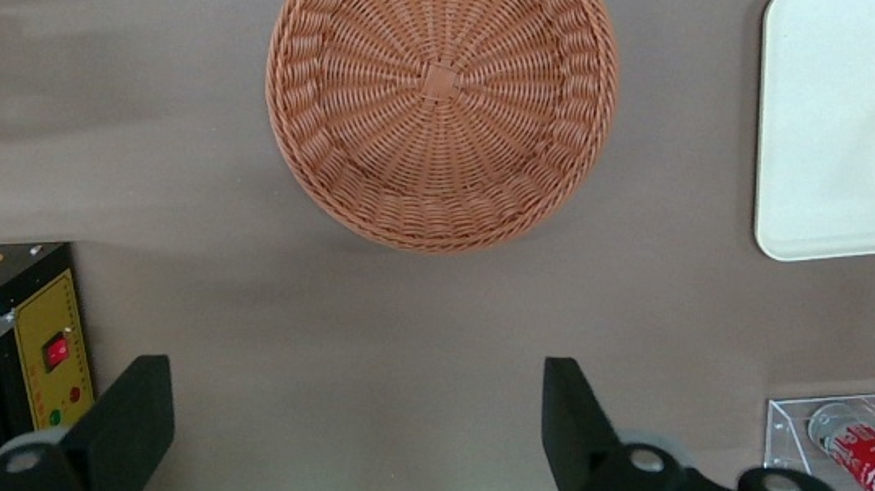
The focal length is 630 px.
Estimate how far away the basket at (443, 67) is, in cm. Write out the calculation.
Physical span ≈ 28.8 cm
Edges: (267, 76), (615, 76)
Span in the image = 615 - 267 = 348 px
Depth = focal length × physical span / span in the image = 630 × 28.8 / 348 = 52.1 cm
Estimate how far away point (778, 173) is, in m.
0.600
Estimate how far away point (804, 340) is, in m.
0.642
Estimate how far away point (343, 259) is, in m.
0.616
